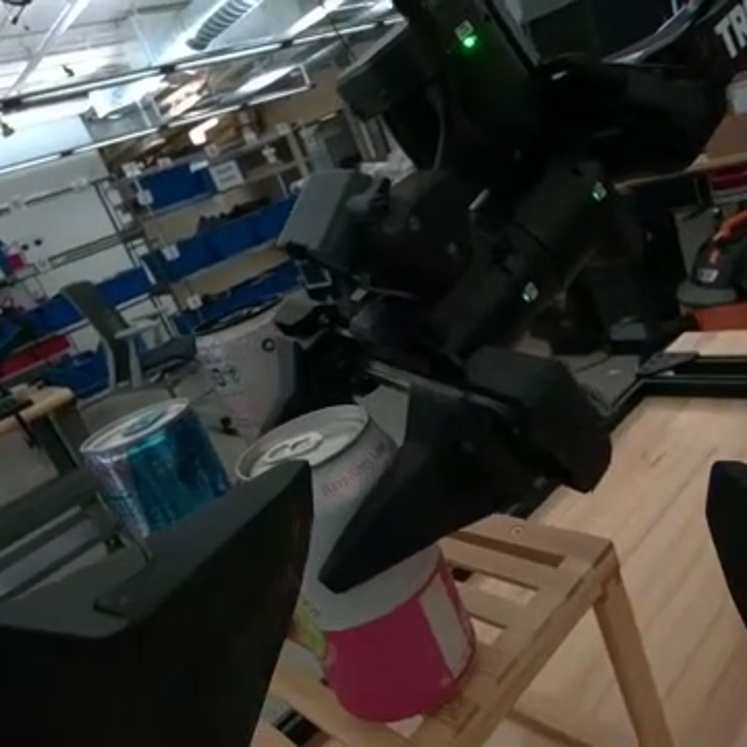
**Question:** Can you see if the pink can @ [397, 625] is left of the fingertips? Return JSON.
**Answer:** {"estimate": true}

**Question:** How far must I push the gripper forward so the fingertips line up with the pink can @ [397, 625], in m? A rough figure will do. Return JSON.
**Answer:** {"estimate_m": 0.11}

